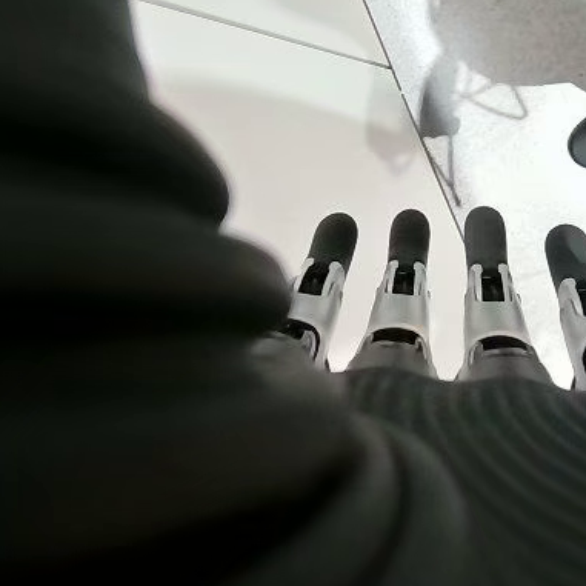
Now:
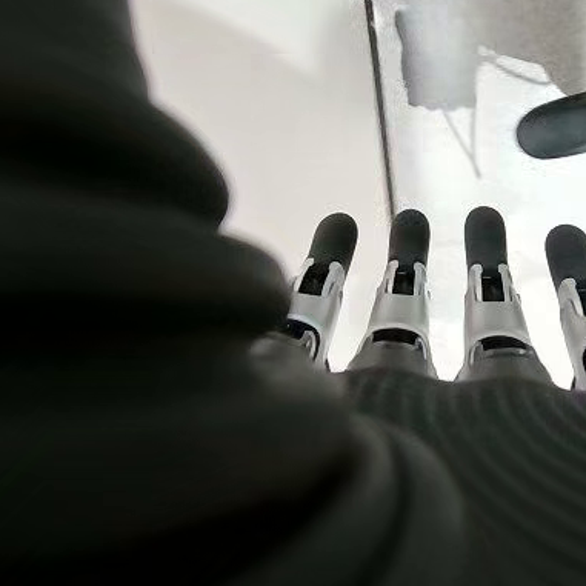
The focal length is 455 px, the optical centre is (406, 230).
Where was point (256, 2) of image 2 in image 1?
[315, 111]
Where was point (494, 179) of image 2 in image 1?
[559, 200]
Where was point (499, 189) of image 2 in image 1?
[566, 209]
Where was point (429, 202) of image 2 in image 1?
hidden
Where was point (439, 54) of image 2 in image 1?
[469, 100]
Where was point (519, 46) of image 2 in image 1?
[545, 70]
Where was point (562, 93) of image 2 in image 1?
out of view
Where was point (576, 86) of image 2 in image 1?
out of view
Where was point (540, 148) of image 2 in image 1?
out of view
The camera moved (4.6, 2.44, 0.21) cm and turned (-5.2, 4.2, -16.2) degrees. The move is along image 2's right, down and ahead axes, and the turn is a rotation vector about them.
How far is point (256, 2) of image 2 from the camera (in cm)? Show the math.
Match in image 1: (315, 111)
Lens distortion: small
With the camera's turn undone = (315, 111) rotated by (5.2, -4.2, 16.2) degrees = (322, 37)
Shift in x = 322 − 256 = 66 px
Pixels from centre = 322 − 406 = -84 px
Depth = (focal length × move right − pixels from centre × move ahead) / shift = (455 × 4.6 − (-84) × 0.21) / 66 = (2093 − (-17.64)) / 66 = 2110.64 / 66 = 32.0 cm
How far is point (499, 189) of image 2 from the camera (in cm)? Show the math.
Match in image 1: (566, 209)
Lens distortion: small
With the camera's turn undone = (566, 209) rotated by (5.2, -4.2, 16.2) degrees = (536, 209)
Shift in x = 536 − 499 = 37 px
Pixels from centre = 536 − 406 = 130 px
Depth = (focal length × move right − pixels from centre × move ahead) / shift = (455 × 4.6 − 130 × 0.21) / 37 = (2093 − 27.3) / 37 = 2065.7 / 37 = 55.8 cm
